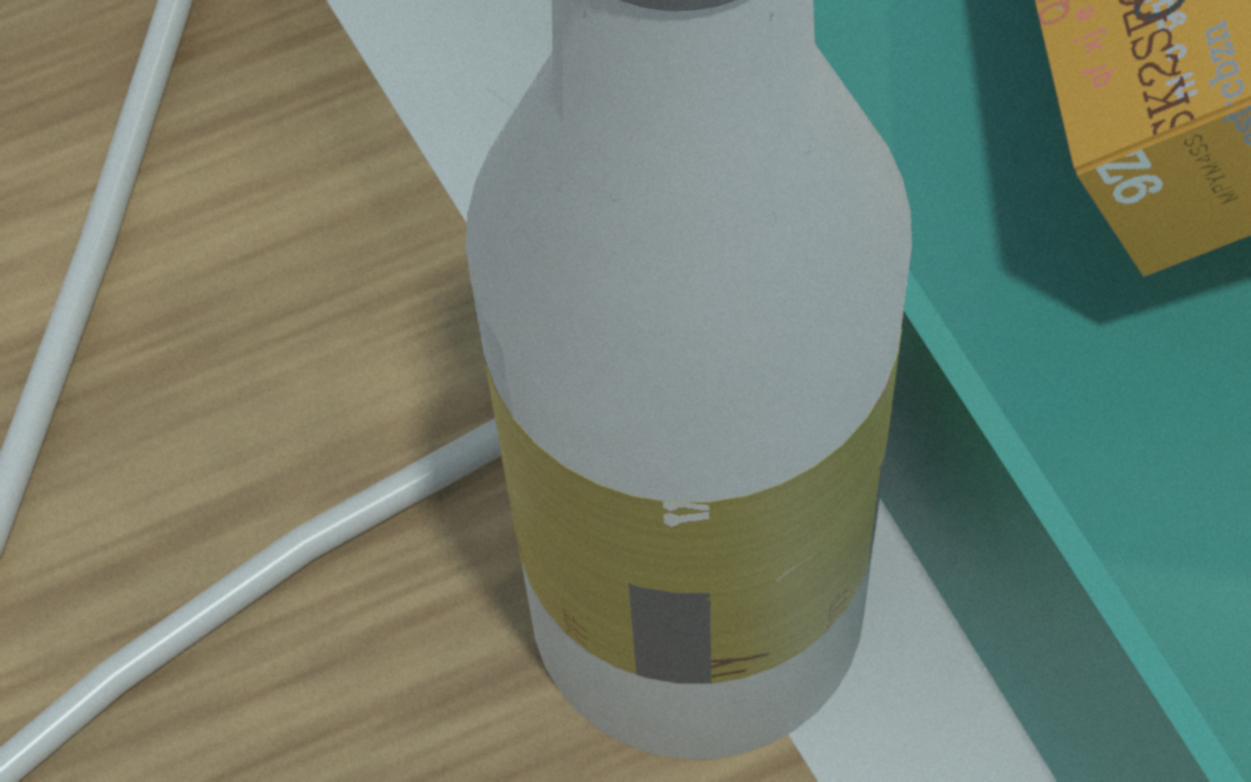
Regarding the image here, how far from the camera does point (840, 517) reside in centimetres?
40.6

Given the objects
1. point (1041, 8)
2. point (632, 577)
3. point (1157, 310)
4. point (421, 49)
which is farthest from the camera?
point (421, 49)

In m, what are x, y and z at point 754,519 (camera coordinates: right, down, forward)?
(0.018, 0.018, 0.387)

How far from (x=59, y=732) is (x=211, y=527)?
0.047 meters

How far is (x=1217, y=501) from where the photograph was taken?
1.628ft

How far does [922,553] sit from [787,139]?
0.581 ft

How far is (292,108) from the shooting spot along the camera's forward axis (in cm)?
54.2

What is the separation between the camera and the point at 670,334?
34.5 centimetres

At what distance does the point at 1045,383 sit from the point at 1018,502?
87 millimetres

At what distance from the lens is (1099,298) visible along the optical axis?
0.514 m

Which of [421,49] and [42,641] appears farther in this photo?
[421,49]

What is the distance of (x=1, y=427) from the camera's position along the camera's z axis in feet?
1.686

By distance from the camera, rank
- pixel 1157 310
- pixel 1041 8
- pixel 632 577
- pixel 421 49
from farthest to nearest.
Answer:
pixel 421 49 → pixel 1157 310 → pixel 1041 8 → pixel 632 577

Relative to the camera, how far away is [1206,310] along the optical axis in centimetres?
51.3

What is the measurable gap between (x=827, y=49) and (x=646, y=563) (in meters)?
0.171

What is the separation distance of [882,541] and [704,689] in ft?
0.209

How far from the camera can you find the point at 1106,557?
492mm

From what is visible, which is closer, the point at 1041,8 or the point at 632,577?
the point at 632,577

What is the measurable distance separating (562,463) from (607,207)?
0.190ft

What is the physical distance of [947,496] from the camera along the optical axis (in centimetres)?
46.0

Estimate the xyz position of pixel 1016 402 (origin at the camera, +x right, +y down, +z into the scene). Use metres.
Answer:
(0.072, 0.002, 0.506)

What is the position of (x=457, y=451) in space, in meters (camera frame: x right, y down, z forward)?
(-0.031, 0.011, 0.502)
